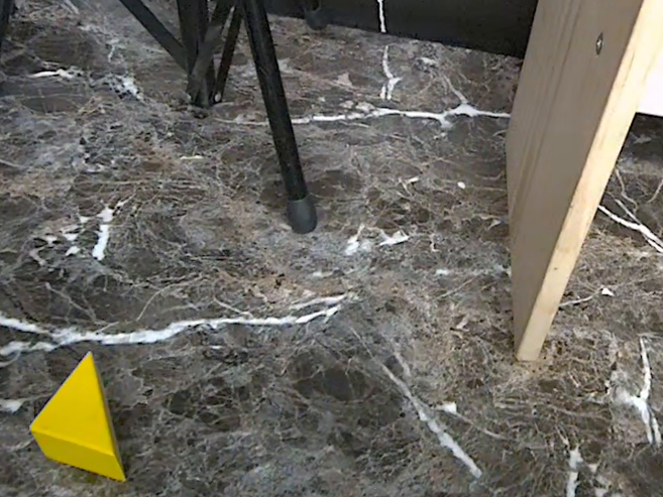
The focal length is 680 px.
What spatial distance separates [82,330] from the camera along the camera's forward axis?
1.467 feet

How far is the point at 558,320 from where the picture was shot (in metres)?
0.440

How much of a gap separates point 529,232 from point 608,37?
0.161 meters

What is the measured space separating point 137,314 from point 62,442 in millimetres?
86

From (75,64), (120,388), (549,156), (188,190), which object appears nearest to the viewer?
(549,156)

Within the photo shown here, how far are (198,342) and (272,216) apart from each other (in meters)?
0.096

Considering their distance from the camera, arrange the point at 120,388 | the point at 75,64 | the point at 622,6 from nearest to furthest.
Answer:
the point at 622,6 → the point at 120,388 → the point at 75,64

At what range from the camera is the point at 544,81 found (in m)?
0.416

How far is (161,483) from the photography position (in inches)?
15.46

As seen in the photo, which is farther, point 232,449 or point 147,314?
point 147,314

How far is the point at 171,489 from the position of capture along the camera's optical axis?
1.282 ft

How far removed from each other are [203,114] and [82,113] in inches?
2.96

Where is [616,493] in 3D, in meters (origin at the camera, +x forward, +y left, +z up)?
(0.371, -0.159, -0.132)

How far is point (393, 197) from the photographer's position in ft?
1.665

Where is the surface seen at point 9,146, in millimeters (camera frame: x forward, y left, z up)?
(532, 194, 66)

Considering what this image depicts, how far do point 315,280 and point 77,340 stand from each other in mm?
125

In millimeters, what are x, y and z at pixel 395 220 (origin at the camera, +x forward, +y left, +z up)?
(495, -47, 19)

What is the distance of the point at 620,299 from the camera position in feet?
1.476

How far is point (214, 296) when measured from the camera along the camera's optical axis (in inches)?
18.07

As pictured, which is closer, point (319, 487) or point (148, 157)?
point (319, 487)

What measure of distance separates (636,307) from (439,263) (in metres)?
0.141

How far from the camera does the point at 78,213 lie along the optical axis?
0.498m

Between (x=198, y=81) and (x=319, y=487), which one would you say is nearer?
(x=319, y=487)
